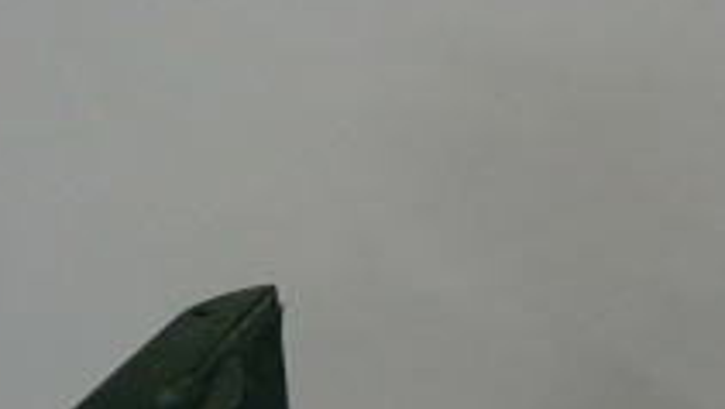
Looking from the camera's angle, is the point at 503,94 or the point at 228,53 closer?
the point at 503,94

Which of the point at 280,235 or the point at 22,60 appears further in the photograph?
the point at 22,60

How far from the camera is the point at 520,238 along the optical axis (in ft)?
0.558

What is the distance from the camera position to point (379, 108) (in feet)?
0.656

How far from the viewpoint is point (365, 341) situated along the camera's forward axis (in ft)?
0.545

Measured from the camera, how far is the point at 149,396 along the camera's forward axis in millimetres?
73

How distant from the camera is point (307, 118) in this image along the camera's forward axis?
0.203m

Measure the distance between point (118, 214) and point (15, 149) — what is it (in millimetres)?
40

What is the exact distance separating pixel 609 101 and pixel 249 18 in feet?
0.345

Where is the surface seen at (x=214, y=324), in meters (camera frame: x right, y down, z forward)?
(-0.016, 0.014, 0.089)

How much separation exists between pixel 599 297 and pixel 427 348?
0.040m

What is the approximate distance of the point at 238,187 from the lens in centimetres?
19.6

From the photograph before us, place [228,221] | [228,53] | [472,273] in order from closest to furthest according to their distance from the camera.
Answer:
[472,273] < [228,221] < [228,53]

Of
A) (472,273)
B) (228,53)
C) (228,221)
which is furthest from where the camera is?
(228,53)

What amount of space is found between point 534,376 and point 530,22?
0.101 m

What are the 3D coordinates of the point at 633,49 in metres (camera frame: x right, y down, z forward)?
(0.071, -0.041, 0.191)

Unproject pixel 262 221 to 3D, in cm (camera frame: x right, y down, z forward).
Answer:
(-2.3, 0.5, 18.9)

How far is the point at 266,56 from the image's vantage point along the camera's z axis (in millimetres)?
218

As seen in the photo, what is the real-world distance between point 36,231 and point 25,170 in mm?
20

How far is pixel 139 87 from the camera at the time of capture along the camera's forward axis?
0.222 metres

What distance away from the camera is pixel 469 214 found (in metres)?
0.177

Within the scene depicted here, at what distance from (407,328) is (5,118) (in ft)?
0.427
